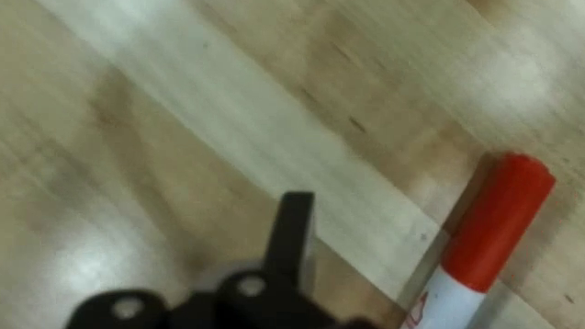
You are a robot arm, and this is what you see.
Operator: What is the real-world size of the red cap at its longest in metres?
Robot: 0.042
Operator: For the red cap, is its width over 0.03 meters?
Robot: No
Operator: What's the distance from my viewpoint to the red cap in metres?
Robot: 0.192
